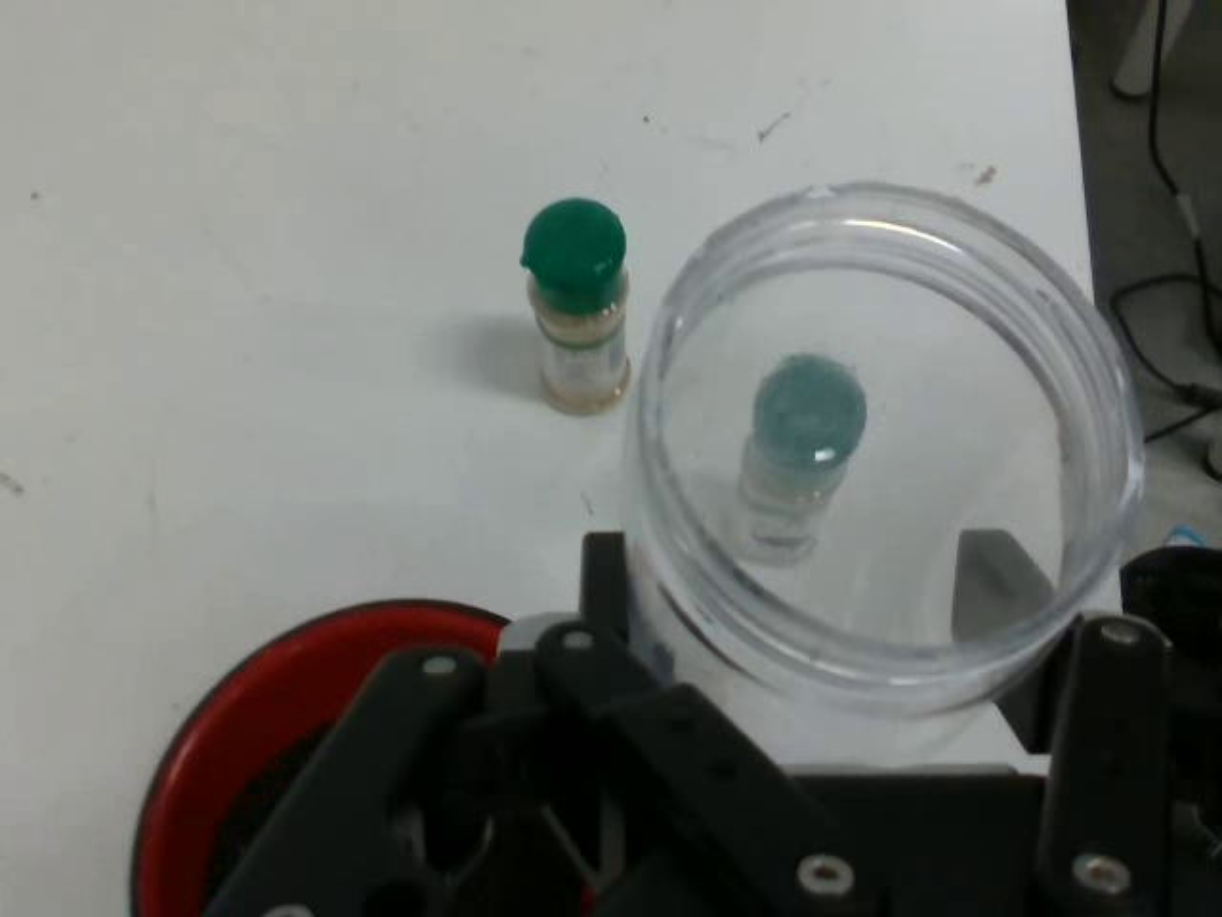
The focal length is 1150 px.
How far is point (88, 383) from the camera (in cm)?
49.8
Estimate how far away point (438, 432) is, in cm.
48.5
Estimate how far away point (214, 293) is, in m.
0.518
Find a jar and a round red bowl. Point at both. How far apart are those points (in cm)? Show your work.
Jar: pixel (575, 247), depth ≈ 40.1 cm
Round red bowl: pixel (291, 688), depth ≈ 39.0 cm
Difference across the image ≈ 17.9 cm
Depth difference = 40.1 − 39.0 = 1.1 cm
Total distance = √(difference across the image² + depth difference²) = √(17.9² + 1.1²) = 17.9 cm
